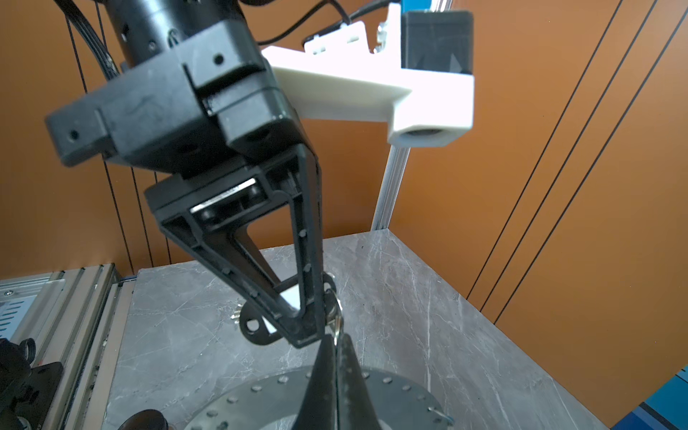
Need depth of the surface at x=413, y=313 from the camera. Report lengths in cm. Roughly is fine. approximately 54 cm
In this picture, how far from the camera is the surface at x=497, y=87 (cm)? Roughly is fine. approximately 52 cm
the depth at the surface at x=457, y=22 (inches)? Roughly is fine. approximately 4 in
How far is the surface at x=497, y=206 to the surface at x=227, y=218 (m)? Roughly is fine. approximately 0.59 m
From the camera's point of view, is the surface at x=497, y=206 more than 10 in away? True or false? true
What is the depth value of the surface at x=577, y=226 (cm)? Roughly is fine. approximately 42 cm
